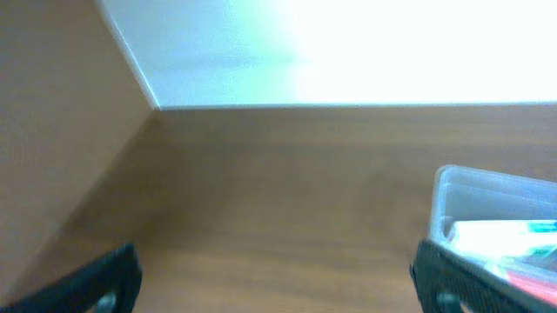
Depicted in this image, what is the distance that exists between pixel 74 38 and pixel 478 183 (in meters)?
0.786

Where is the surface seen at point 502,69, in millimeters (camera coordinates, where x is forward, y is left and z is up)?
(584, -465, 185)

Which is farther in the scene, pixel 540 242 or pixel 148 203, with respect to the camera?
pixel 148 203

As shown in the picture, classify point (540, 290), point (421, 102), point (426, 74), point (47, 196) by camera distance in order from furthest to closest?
point (421, 102)
point (426, 74)
point (47, 196)
point (540, 290)

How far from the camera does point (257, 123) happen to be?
0.699 meters

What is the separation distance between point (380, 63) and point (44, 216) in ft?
2.446

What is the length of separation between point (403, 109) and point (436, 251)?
0.635 m

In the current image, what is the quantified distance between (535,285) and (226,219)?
1.440ft

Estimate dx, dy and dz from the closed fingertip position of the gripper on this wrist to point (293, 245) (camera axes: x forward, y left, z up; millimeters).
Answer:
(356, -23, -108)

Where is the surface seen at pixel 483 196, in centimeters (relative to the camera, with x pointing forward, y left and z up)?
(40.1, -29.2, -5.7)

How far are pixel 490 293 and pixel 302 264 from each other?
0.388m

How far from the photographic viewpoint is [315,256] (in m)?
0.433

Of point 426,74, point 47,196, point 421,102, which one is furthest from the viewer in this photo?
point 421,102

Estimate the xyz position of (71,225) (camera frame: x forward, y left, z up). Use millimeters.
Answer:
(547, 408, -134)

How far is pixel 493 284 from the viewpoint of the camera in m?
0.065

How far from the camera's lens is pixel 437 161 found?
532mm

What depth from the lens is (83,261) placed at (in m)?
0.485

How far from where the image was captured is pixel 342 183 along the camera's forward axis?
526 mm

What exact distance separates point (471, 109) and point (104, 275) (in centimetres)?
73.2

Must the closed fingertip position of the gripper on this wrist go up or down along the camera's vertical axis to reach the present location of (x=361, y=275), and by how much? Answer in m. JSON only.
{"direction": "down", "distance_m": 0.135}

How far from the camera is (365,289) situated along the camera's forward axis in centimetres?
38.9

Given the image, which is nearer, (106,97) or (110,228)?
(110,228)

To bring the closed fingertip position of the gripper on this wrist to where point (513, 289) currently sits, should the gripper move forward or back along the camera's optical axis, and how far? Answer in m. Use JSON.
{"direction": "back", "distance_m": 0.032}

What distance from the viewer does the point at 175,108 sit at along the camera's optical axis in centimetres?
80.8

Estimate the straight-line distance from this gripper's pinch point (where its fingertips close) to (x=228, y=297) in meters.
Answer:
0.362

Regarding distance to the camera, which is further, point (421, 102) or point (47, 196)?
point (421, 102)

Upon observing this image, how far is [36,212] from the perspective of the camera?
1.670 feet
